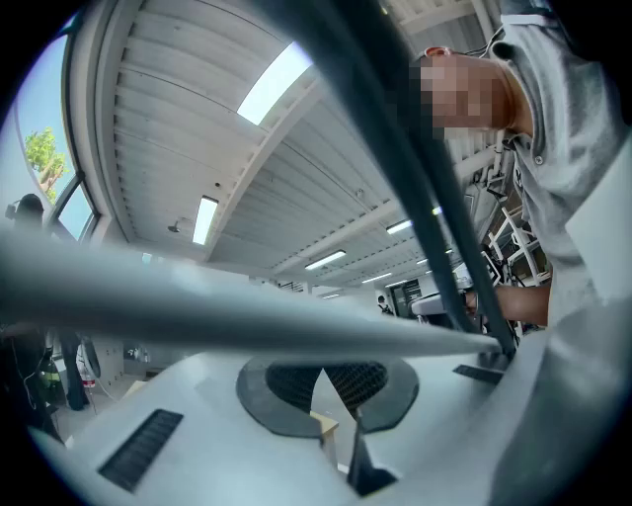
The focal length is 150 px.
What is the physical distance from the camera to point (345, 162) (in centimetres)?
161.3

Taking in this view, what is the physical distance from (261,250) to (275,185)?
1.933 meters

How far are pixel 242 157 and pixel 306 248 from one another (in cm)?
242.0

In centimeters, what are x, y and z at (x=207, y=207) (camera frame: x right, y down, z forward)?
(-131.3, -54.1, 149.9)

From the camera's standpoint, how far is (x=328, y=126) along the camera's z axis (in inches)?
47.79

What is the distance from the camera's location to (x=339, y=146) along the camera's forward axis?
4.674 feet

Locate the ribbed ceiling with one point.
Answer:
(197,129)

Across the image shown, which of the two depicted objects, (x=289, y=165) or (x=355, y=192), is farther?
(x=355, y=192)

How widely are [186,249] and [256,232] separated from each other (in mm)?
1918

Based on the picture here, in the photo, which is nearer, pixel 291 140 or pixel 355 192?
pixel 291 140

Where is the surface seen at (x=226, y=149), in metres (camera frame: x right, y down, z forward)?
(-0.973, -1.093, 1.253)

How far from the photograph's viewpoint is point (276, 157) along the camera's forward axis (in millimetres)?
1469

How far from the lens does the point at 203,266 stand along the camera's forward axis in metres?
3.163

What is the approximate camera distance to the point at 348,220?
8.839ft

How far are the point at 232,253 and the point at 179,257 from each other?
1274mm

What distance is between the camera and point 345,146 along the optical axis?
1.426 m

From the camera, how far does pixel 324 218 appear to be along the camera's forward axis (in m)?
2.590

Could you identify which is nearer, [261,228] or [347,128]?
[347,128]
